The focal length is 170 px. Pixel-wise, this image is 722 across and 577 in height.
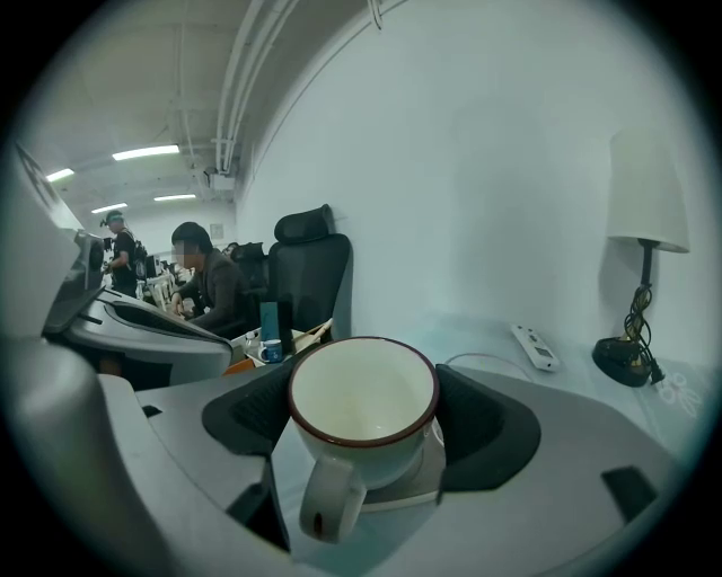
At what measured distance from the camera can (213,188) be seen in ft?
9.353

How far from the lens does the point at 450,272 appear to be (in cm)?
40.0

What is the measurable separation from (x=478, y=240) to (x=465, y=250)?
1.55 inches

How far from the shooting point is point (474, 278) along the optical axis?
1.177 feet

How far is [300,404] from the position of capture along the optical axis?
6.3 cm

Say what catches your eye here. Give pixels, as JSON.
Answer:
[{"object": "grey tray", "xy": [407, 475]}]

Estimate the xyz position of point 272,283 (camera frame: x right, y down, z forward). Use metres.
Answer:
(-0.484, -0.023, 0.862)

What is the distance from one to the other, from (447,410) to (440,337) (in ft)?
0.907

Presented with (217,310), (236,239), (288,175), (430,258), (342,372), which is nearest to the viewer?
(342,372)

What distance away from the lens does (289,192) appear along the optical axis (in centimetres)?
105.7

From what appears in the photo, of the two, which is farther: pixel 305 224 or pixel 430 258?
pixel 305 224

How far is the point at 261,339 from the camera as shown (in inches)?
28.75

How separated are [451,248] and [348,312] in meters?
0.501

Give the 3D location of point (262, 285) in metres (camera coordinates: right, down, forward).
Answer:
(-0.819, -0.016, 1.288)

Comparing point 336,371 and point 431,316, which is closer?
point 336,371

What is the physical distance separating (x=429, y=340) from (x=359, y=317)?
0.429 meters

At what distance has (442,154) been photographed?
13.53 inches

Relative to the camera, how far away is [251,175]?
2077mm
